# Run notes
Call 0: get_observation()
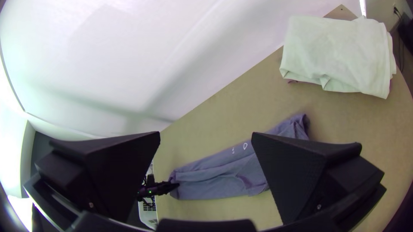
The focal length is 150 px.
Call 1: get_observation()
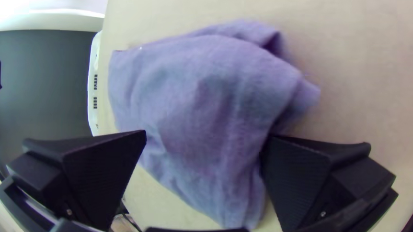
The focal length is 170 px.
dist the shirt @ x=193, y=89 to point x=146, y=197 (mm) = 301
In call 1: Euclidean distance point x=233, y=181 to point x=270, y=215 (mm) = 59
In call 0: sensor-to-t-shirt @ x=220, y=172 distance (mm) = 436
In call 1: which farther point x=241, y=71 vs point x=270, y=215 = point x=270, y=215
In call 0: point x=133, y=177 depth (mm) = 66
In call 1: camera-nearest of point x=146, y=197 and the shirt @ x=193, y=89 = shirt @ x=193, y=89
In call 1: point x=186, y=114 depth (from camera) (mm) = 100
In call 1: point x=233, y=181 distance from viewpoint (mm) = 95
